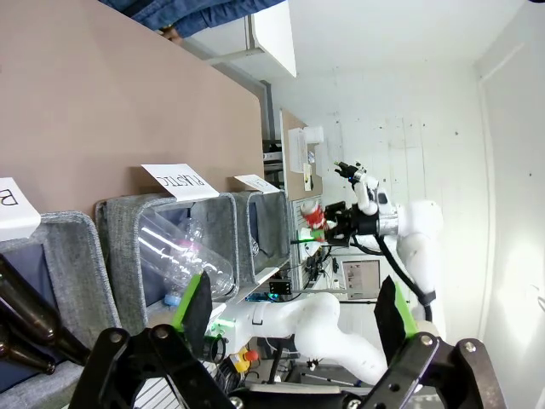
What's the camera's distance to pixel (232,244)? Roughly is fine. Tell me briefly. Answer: That's 62 cm.
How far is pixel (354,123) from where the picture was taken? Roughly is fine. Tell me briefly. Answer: That's 244 cm.
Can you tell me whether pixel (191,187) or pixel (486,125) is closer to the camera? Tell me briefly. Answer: Pixel (191,187), I think.
